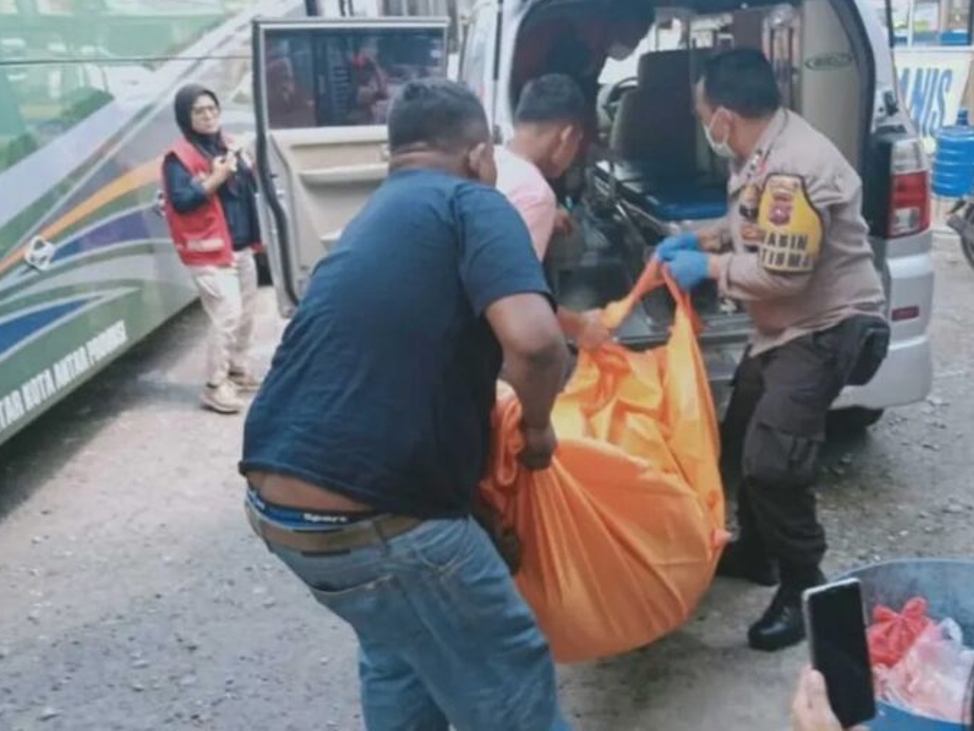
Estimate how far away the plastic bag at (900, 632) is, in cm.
201.8
